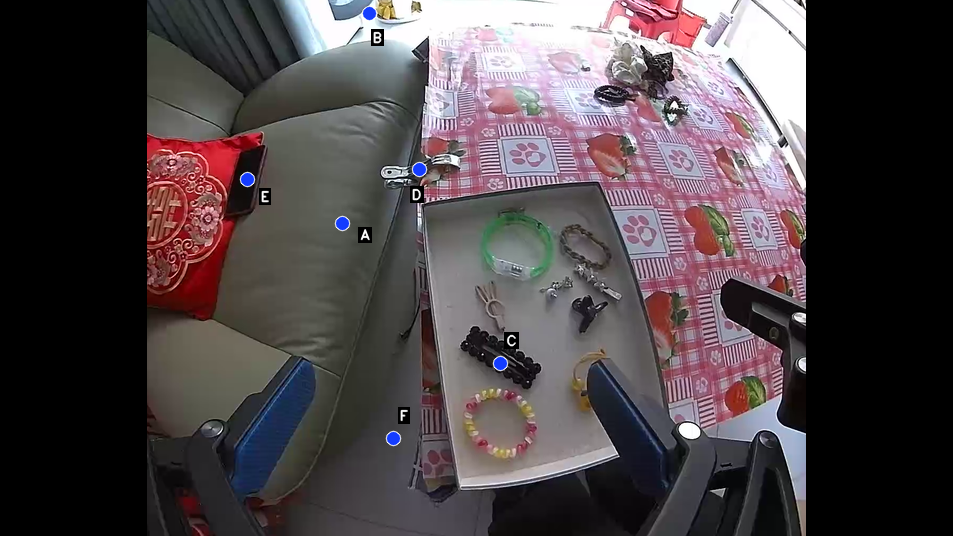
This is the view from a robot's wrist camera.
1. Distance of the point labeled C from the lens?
11.8 inches.
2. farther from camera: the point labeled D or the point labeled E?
The point labeled E.
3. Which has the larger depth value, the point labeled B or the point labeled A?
The point labeled B.
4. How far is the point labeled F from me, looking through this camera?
30.8 inches.
